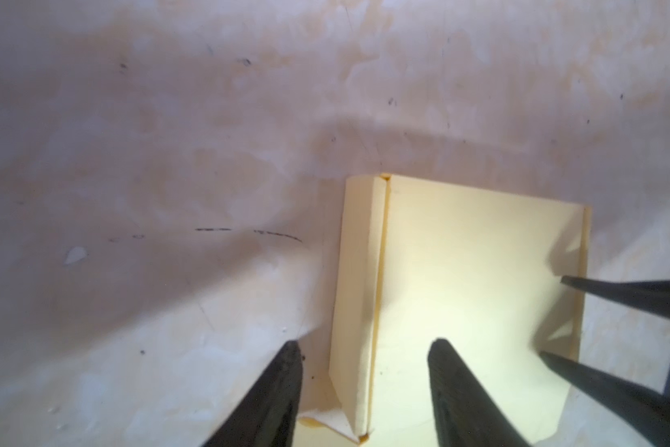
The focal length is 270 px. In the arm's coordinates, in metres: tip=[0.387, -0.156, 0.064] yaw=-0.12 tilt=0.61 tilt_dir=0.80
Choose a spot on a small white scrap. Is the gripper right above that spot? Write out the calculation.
Small white scrap: pixel (77, 253)
Going straight down, the gripper lands at: (321, 303)
Error right in the picture: about -0.096 m
Error up in the picture: about 0.032 m
Picture right, in the arm's axes = (cos(yaw), sin(yaw)) = (cos(-0.12), sin(-0.12)) = (0.993, -0.120)
Picture up, in the arm's axes = (-sin(yaw), cos(yaw)) = (0.120, 0.993)
Move = error right * picture right + error up * picture up = -0.096 * (0.993, -0.120) + 0.032 * (0.120, 0.993) = (-0.091, 0.043) m
Target = tip + move = (0.387, -0.156) + (-0.091, 0.043) = (0.296, -0.113) m
Length of the move = sqrt((-0.091)^2 + 0.043^2) = 0.101 m
Lined up (within 0.02 m)? 0.101 >= 0.02, so no
